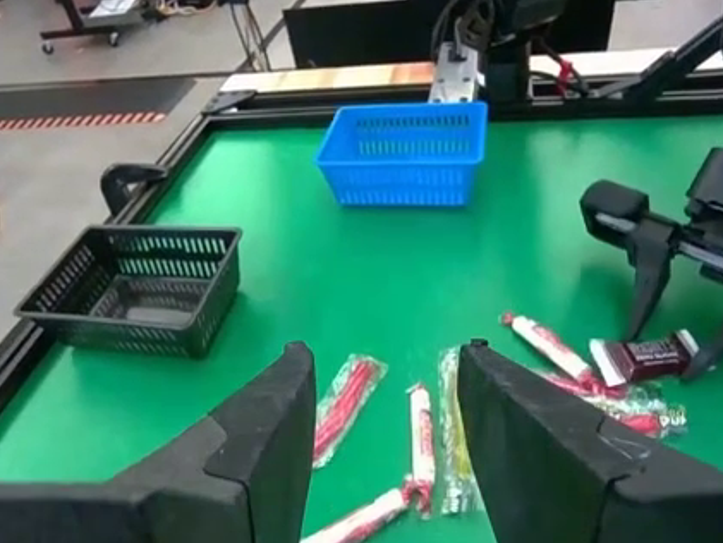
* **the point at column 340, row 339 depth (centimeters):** 42.1
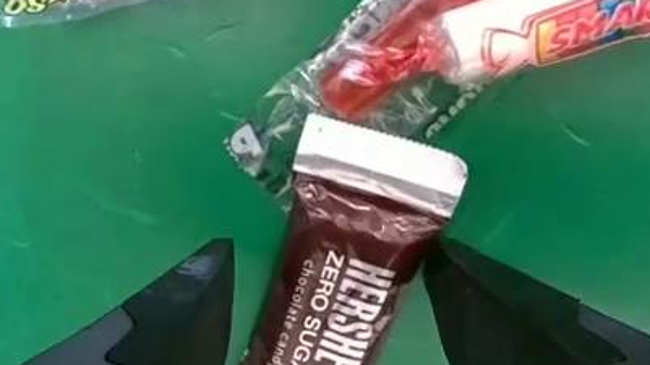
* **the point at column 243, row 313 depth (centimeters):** 11.1
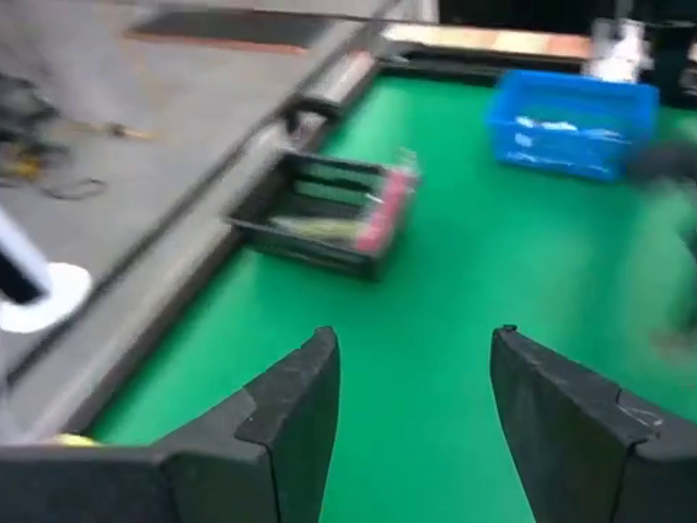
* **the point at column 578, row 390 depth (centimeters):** 7.1
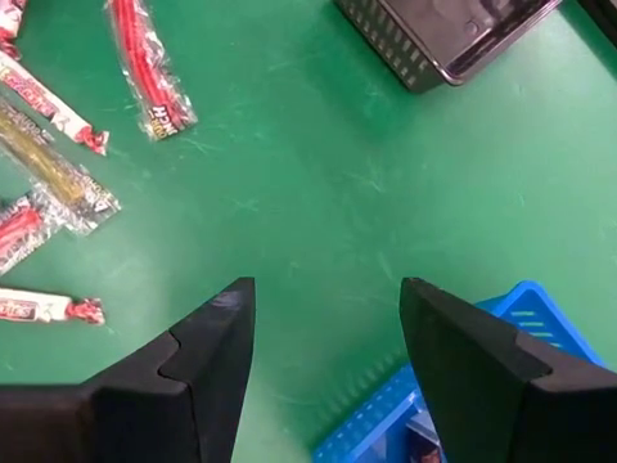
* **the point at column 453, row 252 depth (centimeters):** 25.6
